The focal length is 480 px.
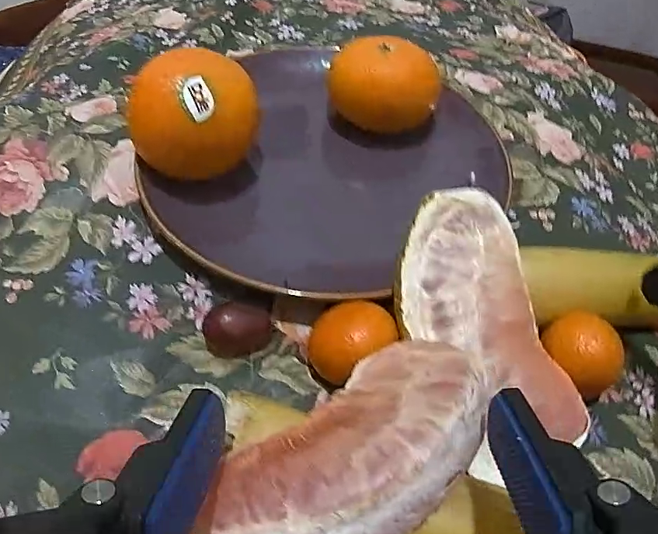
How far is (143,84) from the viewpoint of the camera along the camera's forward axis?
193 millimetres

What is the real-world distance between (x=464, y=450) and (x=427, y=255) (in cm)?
7.7

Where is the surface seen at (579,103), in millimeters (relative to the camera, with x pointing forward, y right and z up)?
(330, 199, 133)

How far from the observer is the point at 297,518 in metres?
0.101

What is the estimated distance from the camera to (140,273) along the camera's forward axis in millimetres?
196

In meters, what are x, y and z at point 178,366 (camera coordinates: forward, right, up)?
(0.174, -0.058, -0.038)

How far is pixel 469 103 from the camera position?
27.1 cm

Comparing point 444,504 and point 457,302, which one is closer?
point 444,504

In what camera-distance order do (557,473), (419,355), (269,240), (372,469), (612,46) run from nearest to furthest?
(557,473) < (372,469) < (419,355) < (269,240) < (612,46)

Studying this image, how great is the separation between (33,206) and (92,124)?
0.064 m

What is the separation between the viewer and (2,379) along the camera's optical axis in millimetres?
153

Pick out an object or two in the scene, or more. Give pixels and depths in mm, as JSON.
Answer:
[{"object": "purple plate", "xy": [311, 233], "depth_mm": 218}]

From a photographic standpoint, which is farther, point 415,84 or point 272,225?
point 415,84

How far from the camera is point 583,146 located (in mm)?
294

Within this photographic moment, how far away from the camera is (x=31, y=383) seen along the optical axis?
154 mm

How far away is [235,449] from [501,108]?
0.272 m

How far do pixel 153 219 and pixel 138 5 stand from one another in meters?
0.409

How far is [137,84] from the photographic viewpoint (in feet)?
0.643
